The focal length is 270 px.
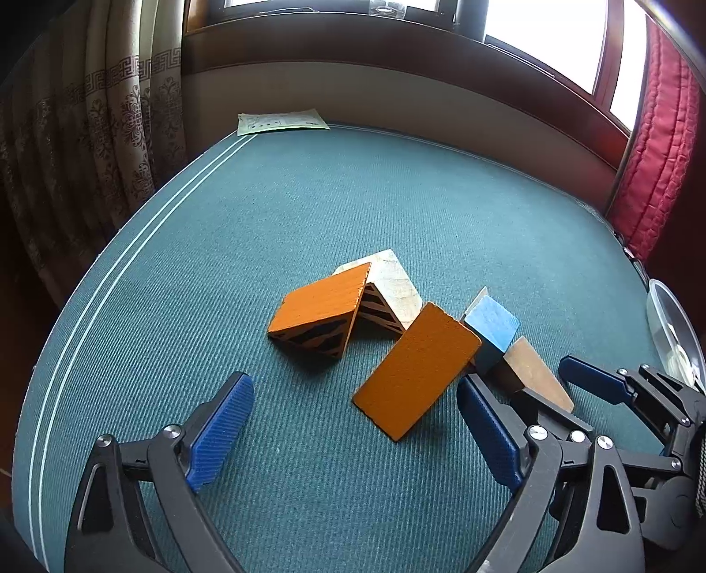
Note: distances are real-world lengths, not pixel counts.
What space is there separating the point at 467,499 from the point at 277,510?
0.086 meters

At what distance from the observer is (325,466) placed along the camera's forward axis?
101mm

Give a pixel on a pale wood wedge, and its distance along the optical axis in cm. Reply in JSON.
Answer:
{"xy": [393, 284], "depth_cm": 14.4}

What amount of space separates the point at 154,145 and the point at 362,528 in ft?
2.327

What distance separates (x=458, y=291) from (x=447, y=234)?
6.8 cm

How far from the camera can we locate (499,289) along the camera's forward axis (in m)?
0.187

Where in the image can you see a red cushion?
(658, 146)

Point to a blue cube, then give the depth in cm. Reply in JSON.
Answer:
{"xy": [492, 324], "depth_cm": 12.8}

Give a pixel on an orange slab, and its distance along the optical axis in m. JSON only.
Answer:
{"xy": [417, 370], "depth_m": 0.112}

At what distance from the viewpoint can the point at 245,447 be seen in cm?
10.0

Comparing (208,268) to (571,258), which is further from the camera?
(571,258)

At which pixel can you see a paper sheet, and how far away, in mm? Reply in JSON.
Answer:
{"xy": [283, 121], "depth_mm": 366}

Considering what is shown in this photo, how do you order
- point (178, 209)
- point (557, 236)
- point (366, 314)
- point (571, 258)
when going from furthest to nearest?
point (557, 236), point (571, 258), point (178, 209), point (366, 314)

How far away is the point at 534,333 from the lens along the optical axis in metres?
0.165

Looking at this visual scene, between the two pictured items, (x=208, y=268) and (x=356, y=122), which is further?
(x=356, y=122)

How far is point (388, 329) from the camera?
0.496 ft

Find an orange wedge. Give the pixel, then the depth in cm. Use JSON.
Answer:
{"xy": [320, 309], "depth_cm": 11.9}

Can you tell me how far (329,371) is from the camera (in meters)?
0.131

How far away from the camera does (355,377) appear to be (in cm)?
13.1

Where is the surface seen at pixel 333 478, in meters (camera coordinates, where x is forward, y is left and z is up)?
(0.097, 0.008, -0.077)

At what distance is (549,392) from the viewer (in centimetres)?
11.9

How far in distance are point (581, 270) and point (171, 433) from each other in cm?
37.4

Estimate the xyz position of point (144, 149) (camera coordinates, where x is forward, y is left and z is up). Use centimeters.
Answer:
(37.3, 43.5, 30.9)
